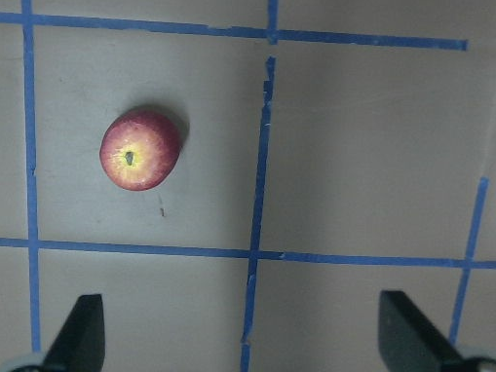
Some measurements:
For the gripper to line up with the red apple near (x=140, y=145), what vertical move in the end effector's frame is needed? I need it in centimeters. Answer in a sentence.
To line the gripper up with the red apple near (x=140, y=145) in its own frame, it must move 2.5 cm up.
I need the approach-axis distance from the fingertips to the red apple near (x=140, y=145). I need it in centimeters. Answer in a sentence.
In the pointing direction, the distance still to close between the jaws and the red apple near (x=140, y=145) is 24.9 cm.
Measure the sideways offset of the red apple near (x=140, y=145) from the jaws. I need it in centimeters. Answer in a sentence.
Measured left/right from the fingertips, the red apple near (x=140, y=145) sits 7.1 cm to the left.
